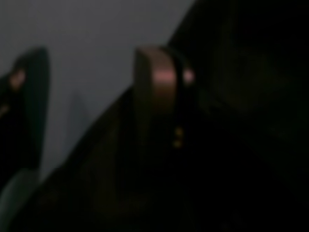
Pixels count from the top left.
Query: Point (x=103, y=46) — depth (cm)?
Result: Around 12.8cm.
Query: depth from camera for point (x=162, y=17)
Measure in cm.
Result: Around 13.0cm.
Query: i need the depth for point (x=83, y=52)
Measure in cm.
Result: Around 12.7cm.
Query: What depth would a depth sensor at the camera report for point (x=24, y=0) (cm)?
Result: Around 12.0cm.
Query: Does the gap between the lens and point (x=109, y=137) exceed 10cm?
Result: Yep.
